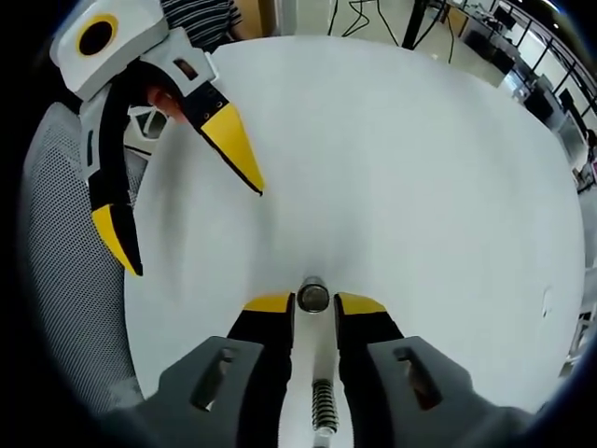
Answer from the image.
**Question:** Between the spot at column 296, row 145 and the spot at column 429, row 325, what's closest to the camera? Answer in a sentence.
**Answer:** The nearer one is the spot at column 429, row 325.

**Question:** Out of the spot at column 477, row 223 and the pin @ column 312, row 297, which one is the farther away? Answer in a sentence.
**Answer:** The spot at column 477, row 223 is more distant.

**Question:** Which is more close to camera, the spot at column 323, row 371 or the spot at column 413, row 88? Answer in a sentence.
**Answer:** The spot at column 323, row 371 is nearer.

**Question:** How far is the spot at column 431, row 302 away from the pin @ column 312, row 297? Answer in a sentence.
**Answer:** I'd say 4 in.

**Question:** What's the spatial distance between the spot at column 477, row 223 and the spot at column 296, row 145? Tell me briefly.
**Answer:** Roughly 8 in in a straight line.

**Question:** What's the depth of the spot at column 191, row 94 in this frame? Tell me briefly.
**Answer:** 3 in.

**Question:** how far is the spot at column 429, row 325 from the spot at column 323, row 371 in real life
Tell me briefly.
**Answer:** Around 4 in.

